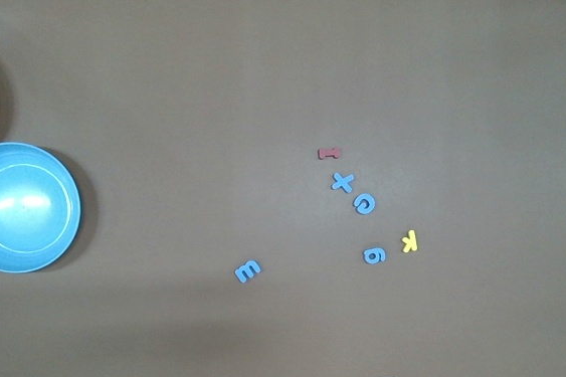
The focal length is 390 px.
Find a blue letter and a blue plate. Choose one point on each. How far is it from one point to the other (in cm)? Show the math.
Blue letter: pixel (243, 271), depth: about 61.8 cm
Blue plate: pixel (22, 196), depth: about 60.2 cm
Offset in the image plane: about 36.4 cm
Depth offset = 61.8 - 60.2 = 1.6 cm
Total distance = sqrt(offset in the image plane^2 + depth offset^2) = sqrt(36.4^2 + 1.6^2) = 36.4 cm
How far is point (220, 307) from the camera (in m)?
0.62
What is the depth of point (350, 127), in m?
0.61
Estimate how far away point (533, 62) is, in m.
0.61
